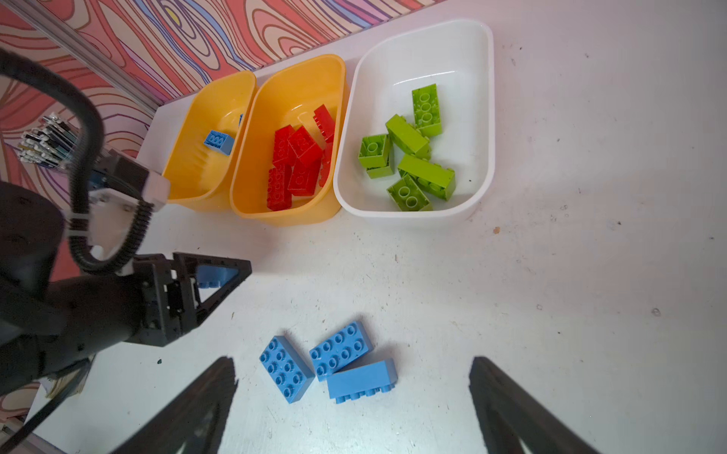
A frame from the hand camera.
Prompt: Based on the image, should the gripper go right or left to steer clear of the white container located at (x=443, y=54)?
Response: left

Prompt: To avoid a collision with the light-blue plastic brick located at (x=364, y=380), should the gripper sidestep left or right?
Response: left

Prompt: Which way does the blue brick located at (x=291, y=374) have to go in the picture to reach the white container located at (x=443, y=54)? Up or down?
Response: up

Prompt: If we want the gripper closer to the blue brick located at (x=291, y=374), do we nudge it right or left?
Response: left

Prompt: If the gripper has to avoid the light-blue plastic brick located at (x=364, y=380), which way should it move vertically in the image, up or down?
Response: up

